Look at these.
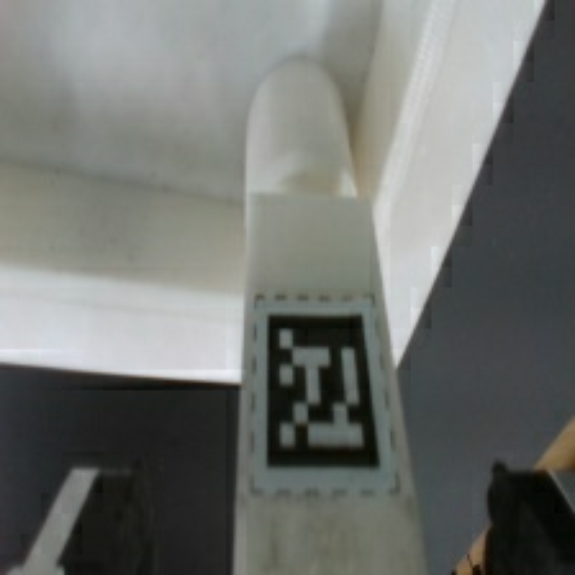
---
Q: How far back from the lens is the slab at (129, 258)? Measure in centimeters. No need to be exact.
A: 13cm
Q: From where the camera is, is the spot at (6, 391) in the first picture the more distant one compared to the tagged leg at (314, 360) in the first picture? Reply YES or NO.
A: YES
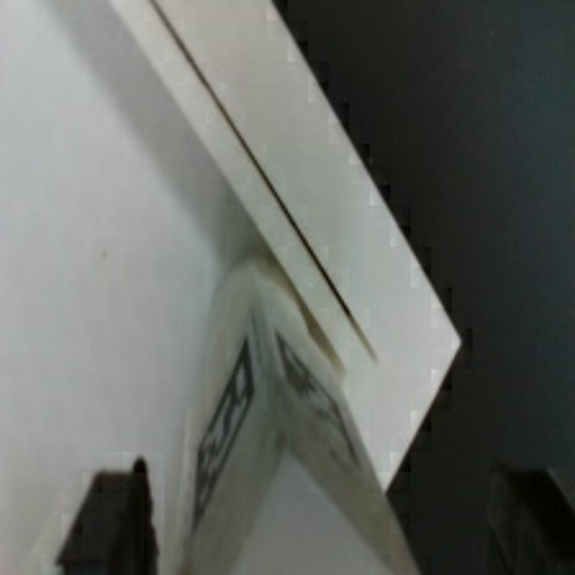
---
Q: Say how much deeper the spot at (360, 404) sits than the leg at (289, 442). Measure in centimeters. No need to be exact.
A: 7cm
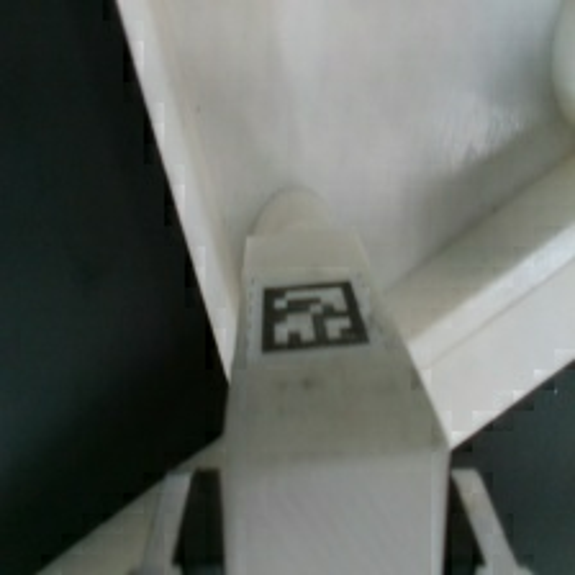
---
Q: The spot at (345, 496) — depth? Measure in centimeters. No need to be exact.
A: 6cm
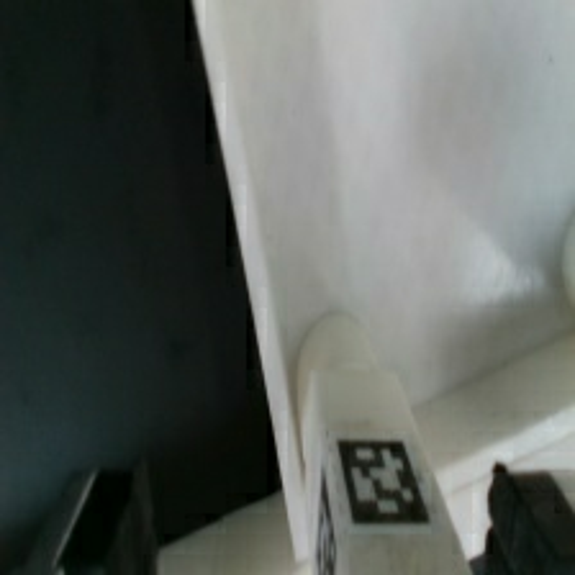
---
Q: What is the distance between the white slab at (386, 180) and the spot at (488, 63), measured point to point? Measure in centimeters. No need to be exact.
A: 4cm
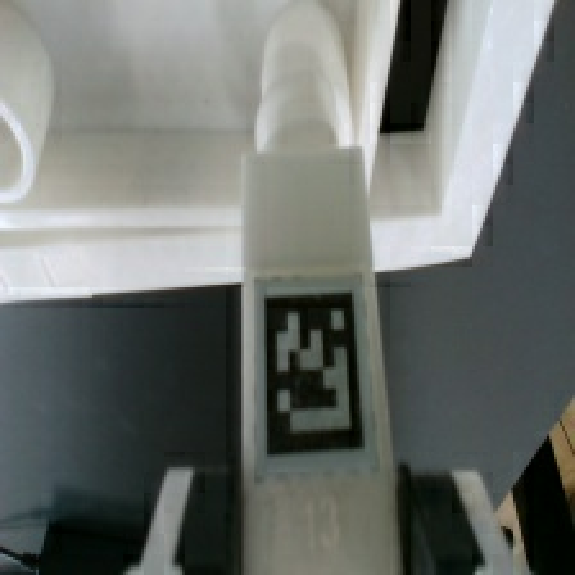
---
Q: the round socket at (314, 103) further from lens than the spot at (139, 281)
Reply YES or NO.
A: NO
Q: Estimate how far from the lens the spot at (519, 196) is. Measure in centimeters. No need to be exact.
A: 21cm
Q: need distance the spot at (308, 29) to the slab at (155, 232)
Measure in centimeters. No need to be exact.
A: 8cm
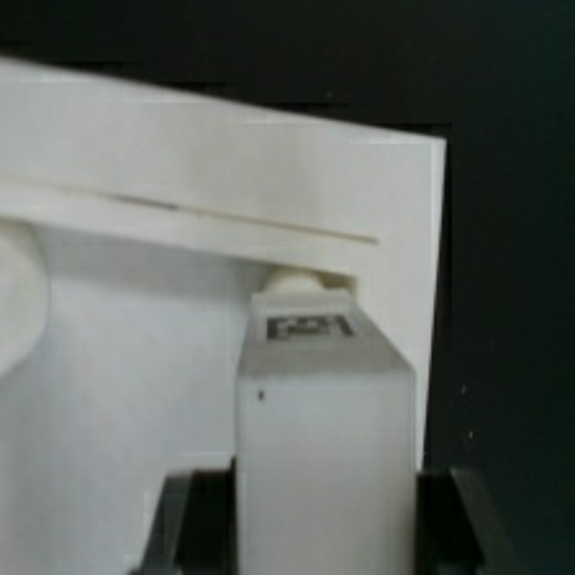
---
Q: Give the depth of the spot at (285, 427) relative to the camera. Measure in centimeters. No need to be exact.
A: 7cm
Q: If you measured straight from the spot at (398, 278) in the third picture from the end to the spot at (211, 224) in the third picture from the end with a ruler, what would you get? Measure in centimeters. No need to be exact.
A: 8cm
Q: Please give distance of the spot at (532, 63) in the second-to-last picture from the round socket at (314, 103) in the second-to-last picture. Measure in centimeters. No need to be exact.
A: 9cm
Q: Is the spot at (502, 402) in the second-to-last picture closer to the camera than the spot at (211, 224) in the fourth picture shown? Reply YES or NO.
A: NO
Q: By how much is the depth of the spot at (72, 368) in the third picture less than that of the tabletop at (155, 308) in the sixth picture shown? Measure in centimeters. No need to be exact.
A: 2cm
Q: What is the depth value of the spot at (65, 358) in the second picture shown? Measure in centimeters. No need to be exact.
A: 14cm
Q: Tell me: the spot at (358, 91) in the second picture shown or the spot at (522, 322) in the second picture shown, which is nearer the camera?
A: the spot at (358, 91) in the second picture shown
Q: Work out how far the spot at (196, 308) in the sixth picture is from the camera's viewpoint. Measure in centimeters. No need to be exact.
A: 17cm
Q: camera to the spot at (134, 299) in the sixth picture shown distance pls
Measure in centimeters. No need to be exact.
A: 17cm
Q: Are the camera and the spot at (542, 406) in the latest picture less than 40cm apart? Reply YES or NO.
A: YES
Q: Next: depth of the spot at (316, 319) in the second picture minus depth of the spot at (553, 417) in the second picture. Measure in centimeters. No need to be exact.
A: -6cm
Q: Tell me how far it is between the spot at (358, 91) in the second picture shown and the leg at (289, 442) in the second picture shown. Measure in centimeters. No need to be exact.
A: 10cm
